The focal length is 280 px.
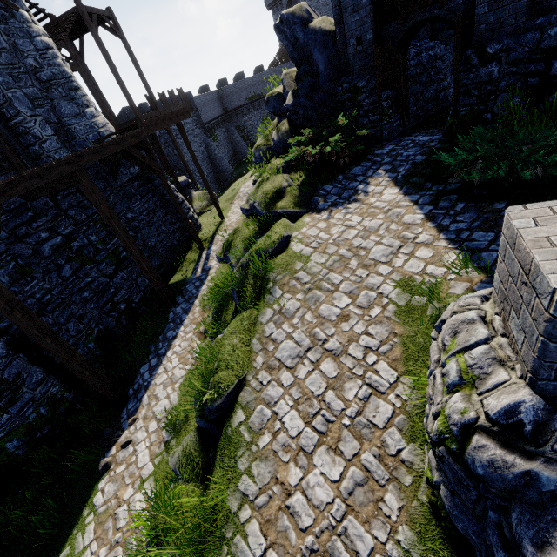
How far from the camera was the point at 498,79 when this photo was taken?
259 inches

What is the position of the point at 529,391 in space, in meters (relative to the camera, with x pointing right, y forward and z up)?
(1.67, 1.86, -0.75)

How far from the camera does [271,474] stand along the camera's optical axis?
3.96 meters

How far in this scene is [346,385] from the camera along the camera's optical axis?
14.3 feet

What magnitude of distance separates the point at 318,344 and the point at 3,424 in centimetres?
803

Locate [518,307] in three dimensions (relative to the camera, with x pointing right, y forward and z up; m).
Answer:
(1.70, 1.97, -0.21)

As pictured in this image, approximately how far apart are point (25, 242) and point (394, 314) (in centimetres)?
1066

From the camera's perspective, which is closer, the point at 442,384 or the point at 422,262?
the point at 442,384

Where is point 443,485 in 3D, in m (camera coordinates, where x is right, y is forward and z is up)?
(1.56, 2.64, -1.96)

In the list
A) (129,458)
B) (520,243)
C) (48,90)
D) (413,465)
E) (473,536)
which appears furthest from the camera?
(48,90)

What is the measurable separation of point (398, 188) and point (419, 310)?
3.82 meters

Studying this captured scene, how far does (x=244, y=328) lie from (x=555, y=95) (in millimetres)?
8012

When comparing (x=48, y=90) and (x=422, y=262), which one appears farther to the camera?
(x=48, y=90)

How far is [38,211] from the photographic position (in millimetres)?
9164

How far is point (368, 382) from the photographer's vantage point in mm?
4281

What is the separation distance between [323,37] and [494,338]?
470 inches

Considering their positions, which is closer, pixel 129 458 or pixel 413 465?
pixel 413 465

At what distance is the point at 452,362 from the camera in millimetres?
2396

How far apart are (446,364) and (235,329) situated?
431cm

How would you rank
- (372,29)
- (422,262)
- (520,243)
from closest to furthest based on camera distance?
(520,243) < (422,262) < (372,29)

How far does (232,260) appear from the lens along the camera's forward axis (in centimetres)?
900

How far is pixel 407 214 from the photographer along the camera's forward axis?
6211 mm

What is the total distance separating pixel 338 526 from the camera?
132 inches
